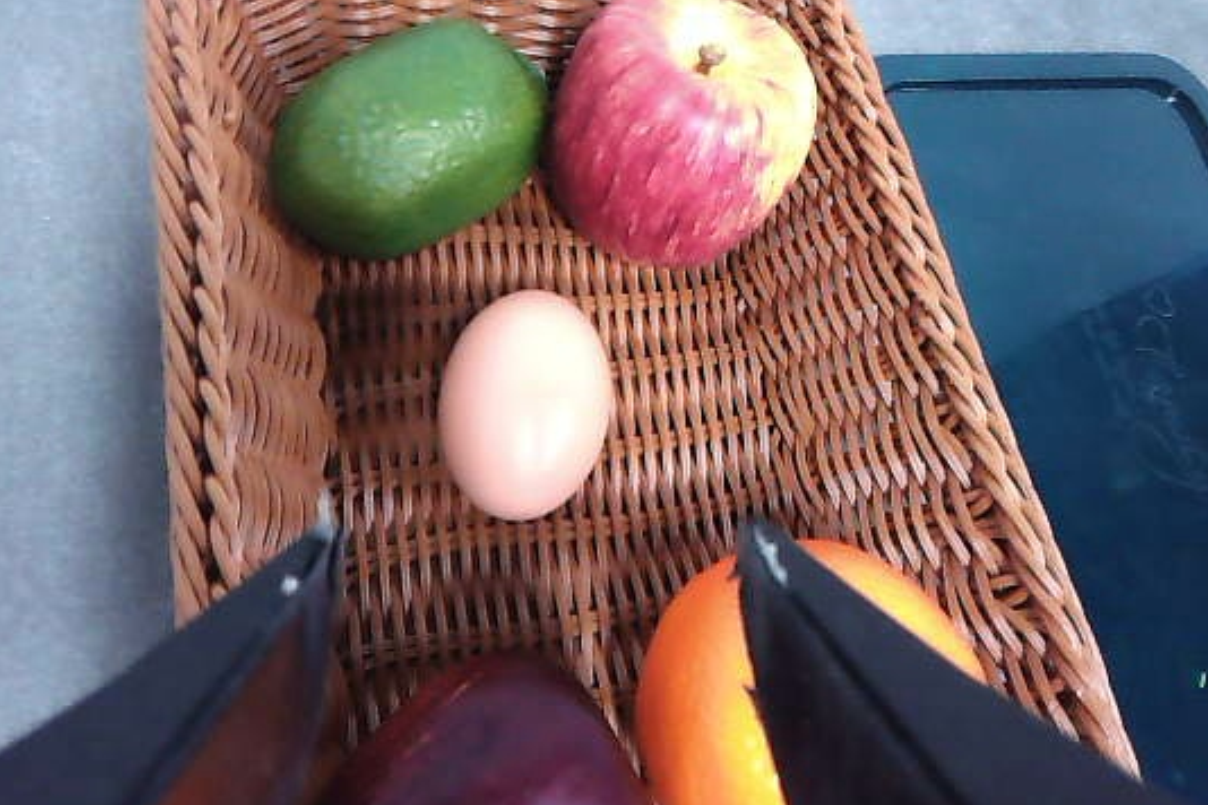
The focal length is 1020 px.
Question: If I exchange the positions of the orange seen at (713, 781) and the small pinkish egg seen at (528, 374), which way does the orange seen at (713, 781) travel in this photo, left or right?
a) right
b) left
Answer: b) left

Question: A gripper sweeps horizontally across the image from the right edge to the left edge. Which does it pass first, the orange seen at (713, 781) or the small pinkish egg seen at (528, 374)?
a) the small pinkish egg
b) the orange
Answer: b) the orange

